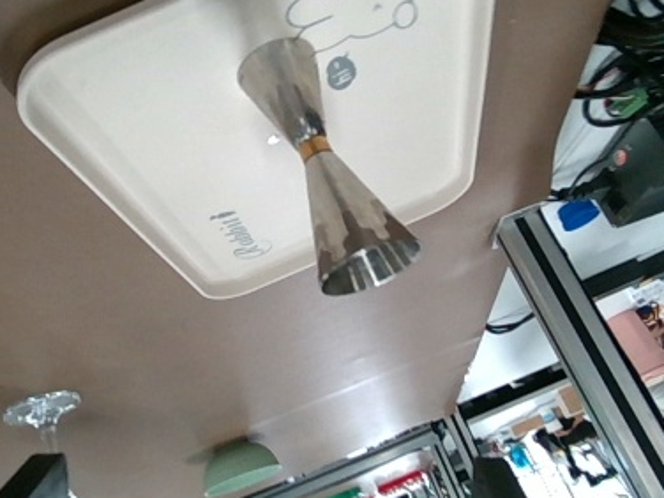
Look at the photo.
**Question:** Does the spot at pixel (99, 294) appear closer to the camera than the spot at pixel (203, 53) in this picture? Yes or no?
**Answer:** no

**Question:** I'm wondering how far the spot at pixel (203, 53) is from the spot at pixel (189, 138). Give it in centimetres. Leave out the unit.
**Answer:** 6.3

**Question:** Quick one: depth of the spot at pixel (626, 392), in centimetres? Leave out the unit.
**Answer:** 57.9

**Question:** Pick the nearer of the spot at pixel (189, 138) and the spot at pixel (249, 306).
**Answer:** spot at pixel (189, 138)

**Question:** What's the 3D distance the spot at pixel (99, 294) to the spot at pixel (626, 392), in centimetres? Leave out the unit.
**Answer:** 43.1

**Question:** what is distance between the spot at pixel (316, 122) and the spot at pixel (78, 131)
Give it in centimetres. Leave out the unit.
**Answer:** 11.1

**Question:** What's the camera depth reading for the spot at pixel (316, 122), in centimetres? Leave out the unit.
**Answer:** 31.5

